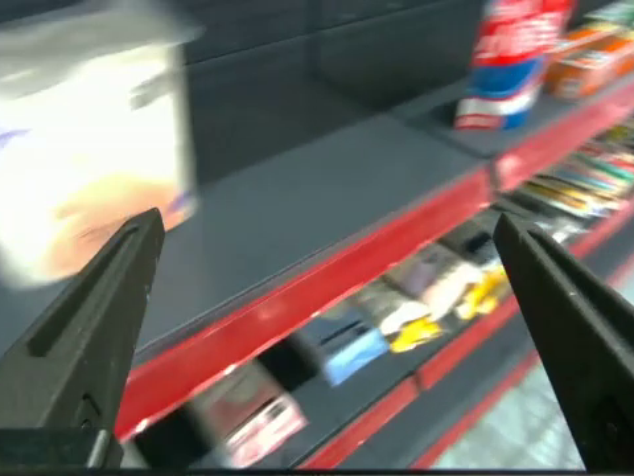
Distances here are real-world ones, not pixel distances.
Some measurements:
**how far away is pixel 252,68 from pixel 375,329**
18.7 inches or so.

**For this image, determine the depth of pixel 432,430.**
41.8 inches from the camera.

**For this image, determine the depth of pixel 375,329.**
Estimated at 30.4 inches.

